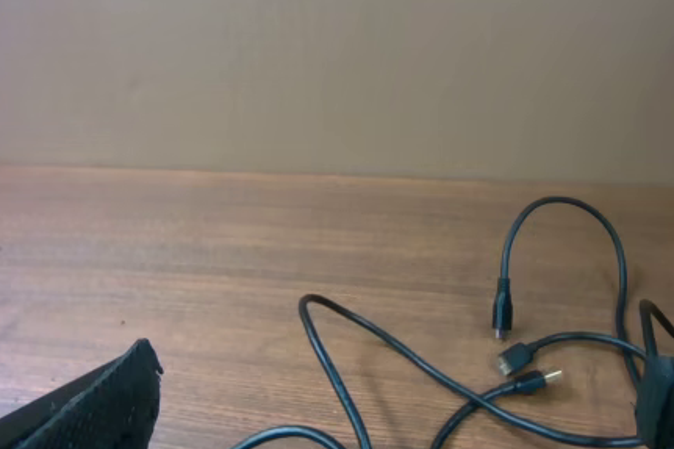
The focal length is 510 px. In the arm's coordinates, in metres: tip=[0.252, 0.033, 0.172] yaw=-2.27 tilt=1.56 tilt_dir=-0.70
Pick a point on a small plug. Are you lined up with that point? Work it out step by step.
Small plug: at (502, 296)
Spot straight below the gripper: below the picture
Error right in the picture ≈ 0.067 m
Error up in the picture ≈ 0.238 m
Picture right, in the arm's axes = (cos(yaw), sin(yaw)) = (cos(-2.27), sin(-2.27)) = (-0.644, -0.765)
Picture up, in the arm's axes = (-sin(yaw), cos(yaw)) = (0.765, -0.644)
Move = error right × picture right + error up × picture up = 0.067 × (-0.644, -0.765) + 0.238 × (0.765, -0.644) = (0.139, -0.205) m
New position = tip + move = (0.252, 0.033) + (0.139, -0.205) = (0.391, -0.172) m
Distance to move = √(0.139² + (-0.205)²) = 0.248 m
Lined up (within 0.02 m)? 0.248 ≥ 0.02, so no
